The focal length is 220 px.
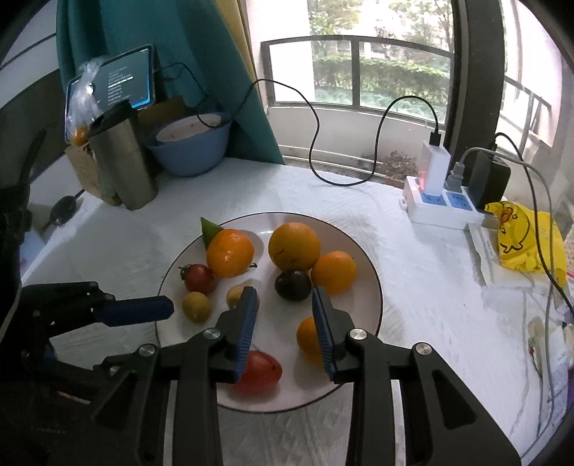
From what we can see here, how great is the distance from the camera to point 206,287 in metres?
0.17

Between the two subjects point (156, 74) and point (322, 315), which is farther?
point (156, 74)

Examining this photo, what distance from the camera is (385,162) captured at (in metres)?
1.43

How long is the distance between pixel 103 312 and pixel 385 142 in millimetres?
1796

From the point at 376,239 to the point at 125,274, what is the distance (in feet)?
0.95

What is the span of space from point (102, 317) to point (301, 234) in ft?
0.53

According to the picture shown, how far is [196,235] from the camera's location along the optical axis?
0.817 ft

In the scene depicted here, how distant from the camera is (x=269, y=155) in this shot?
0.35 metres

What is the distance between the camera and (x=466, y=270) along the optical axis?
171 mm

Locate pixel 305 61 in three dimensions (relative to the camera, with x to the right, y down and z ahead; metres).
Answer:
(0.177, -1.404, 1.379)

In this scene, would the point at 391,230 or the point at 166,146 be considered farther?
the point at 166,146

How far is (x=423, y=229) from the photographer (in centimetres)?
22.2

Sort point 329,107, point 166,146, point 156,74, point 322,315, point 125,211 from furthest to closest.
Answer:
1. point 329,107
2. point 156,74
3. point 125,211
4. point 166,146
5. point 322,315

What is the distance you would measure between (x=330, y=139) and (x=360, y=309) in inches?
70.37

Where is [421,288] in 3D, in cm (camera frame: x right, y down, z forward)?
(12.6, 5.0, 17.0)

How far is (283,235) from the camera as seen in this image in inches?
6.88

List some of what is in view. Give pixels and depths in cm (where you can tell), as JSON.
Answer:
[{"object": "tablet", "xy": [126, 81], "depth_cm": 29.8}, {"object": "yellow duck bag", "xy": [523, 237]}, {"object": "steel tumbler", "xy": [124, 158], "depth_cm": 24.3}, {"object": "white plate", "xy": [362, 315], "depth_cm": 14.5}, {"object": "blue bowl", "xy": [190, 143], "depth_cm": 28.9}, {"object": "oranges", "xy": [294, 246], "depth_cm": 17.1}]

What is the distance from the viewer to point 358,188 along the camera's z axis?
0.29 m
